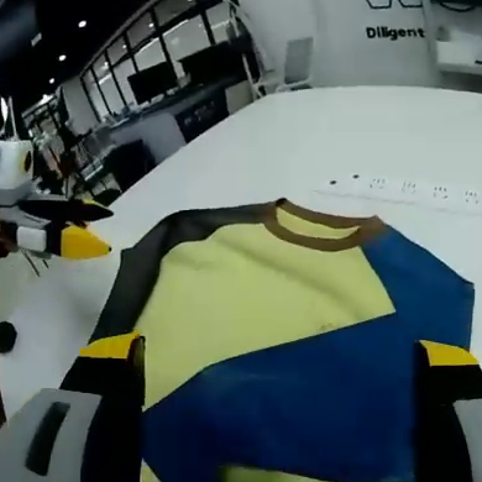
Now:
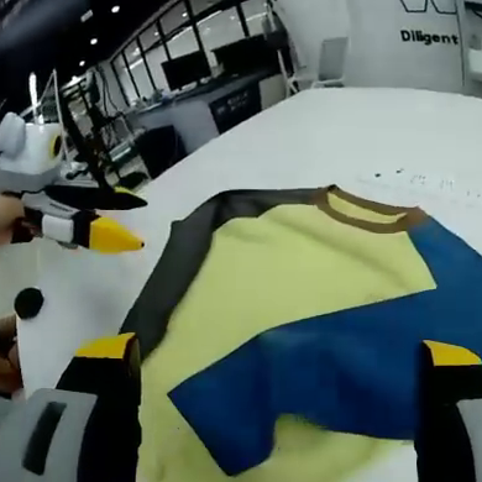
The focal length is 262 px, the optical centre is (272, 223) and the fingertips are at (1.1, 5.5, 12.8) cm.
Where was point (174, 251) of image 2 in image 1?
[124, 282]
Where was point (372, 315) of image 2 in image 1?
[323, 346]
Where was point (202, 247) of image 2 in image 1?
[150, 277]
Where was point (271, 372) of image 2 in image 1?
[216, 411]
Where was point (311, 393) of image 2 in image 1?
[258, 433]
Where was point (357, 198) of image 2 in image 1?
[309, 211]
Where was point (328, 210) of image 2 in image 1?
[276, 228]
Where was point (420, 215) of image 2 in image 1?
[377, 226]
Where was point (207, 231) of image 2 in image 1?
[155, 259]
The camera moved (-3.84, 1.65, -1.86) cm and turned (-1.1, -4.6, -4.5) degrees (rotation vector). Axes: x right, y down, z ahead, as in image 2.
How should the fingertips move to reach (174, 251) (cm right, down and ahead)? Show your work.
Same point in image 1: (124, 282)
Lens distortion: too large to triangulate
Estimated depth ≈ 30.8 cm
Right of the camera ≈ -12.2 cm
Down from the camera ≈ 3.5 cm
From the fingertips = (right, down, depth) − fingertips = (-12.2, 3.5, 30.8) − (1.1, 5.5, 12.8) = (-13.3, -2.0, 18.0) cm
If I closed now, would that point be between the fingertips? no
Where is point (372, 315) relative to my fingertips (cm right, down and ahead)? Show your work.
Same point in image 1: (323, 346)
Lens distortion: too large to triangulate
Estimated depth ≈ 19.2 cm
Right of the camera ≈ 8.1 cm
Down from the camera ≈ 7.5 cm
From the fingertips = (right, down, depth) − fingertips = (8.1, 7.5, 19.2) − (1.1, 5.5, 12.8) = (7.0, 2.0, 6.4) cm
If I closed now, would that point be between the fingertips? no
